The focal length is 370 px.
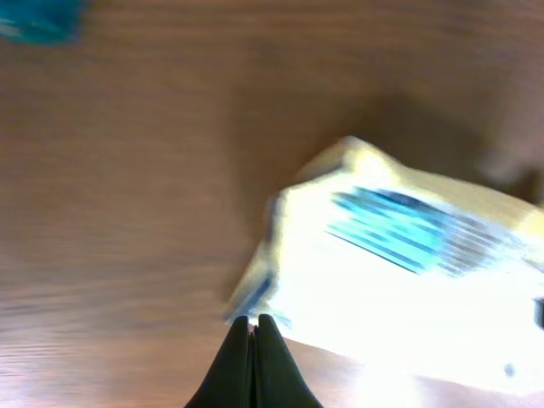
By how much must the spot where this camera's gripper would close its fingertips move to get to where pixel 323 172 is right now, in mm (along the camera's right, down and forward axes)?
(33, -51, 108)

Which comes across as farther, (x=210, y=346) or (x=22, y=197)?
(x=210, y=346)

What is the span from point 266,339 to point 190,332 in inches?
6.81

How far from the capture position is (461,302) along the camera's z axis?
240 mm

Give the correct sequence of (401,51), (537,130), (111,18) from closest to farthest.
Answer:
(111,18)
(401,51)
(537,130)

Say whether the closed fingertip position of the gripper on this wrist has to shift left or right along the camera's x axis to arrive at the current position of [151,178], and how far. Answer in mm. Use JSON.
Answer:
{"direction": "left", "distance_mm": 64}

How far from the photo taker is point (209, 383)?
0.203ft

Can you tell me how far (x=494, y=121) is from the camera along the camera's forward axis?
22.3 cm

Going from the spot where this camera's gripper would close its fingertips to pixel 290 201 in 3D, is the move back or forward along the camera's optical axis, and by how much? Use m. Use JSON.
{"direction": "forward", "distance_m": 0.112}

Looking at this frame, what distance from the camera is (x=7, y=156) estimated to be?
19.2 cm

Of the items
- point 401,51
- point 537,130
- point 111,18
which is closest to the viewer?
point 111,18

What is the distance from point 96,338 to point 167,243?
0.259ft

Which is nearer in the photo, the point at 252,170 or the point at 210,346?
the point at 252,170

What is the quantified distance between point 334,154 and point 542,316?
136 millimetres

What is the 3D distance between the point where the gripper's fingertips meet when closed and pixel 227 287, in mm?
137

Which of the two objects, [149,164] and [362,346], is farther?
[362,346]

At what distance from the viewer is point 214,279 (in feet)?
0.742

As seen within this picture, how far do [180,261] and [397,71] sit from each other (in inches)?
6.53

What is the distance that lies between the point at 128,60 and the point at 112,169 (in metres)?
0.059

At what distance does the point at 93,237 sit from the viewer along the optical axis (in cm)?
21.0

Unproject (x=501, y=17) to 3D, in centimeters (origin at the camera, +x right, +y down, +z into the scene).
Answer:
(12.7, -10.3, 20.7)

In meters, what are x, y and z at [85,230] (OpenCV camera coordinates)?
(-0.108, 0.015, 0.208)

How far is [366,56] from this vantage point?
203mm

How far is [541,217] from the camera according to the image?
226mm

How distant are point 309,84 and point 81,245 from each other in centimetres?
16.0

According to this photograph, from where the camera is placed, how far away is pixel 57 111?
190mm

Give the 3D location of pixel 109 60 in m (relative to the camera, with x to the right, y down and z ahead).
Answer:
(-0.085, -0.074, 0.187)
